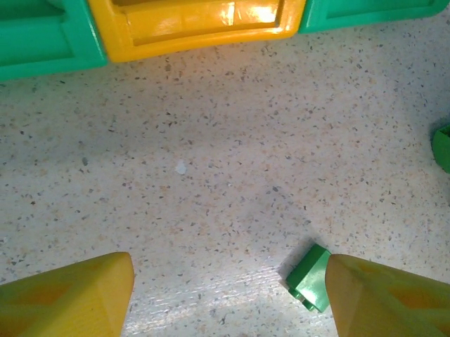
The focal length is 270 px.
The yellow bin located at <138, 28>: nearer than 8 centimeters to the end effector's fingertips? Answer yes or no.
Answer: no
